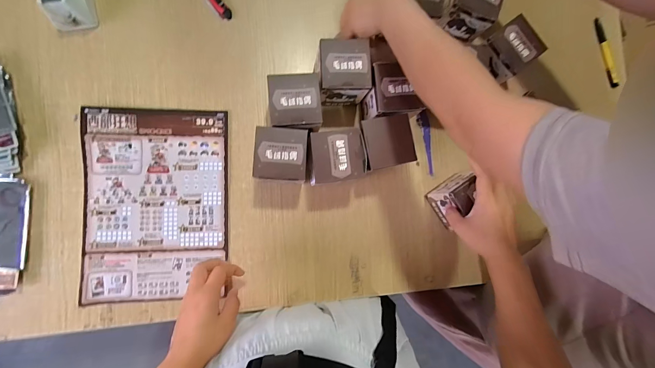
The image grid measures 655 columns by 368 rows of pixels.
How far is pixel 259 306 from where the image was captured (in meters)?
0.480

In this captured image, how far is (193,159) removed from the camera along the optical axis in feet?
1.572

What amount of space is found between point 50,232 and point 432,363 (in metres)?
1.392

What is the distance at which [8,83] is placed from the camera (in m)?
0.446

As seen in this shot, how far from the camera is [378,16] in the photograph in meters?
0.404

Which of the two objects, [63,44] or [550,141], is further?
[63,44]

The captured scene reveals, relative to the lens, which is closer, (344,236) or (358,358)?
(358,358)

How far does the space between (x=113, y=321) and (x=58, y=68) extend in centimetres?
39.2

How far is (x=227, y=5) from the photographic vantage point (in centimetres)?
49.4

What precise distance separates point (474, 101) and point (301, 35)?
0.347m

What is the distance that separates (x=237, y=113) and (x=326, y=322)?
342 mm

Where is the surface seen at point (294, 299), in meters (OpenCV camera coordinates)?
(-0.054, 0.188, 0.489)

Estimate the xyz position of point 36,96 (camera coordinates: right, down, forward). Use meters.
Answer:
(-0.433, -0.131, 0.451)

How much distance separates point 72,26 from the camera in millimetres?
452

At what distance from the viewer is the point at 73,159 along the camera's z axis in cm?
45.4

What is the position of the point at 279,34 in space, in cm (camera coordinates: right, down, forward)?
(-8.1, -25.2, 50.9)

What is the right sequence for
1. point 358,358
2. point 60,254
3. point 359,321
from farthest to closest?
1. point 60,254
2. point 359,321
3. point 358,358

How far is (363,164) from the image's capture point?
421 mm

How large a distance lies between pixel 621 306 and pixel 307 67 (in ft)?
1.631

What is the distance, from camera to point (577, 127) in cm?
22.4

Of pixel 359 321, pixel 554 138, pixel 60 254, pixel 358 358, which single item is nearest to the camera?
pixel 554 138

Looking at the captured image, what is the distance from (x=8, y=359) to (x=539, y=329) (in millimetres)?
1719

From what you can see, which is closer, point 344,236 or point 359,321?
point 359,321
